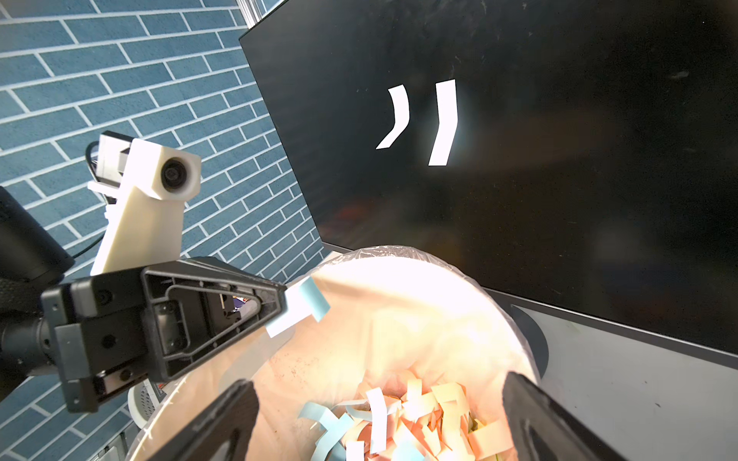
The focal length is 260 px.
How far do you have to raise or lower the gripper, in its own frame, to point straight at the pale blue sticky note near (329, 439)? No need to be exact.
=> down 25 centimeters
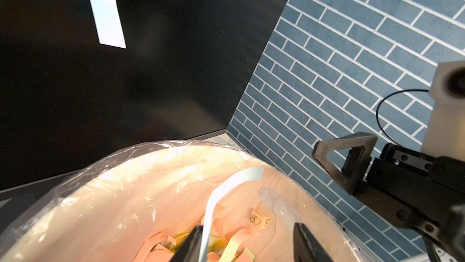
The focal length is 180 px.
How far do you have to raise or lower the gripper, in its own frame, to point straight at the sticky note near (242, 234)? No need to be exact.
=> down 17 centimeters
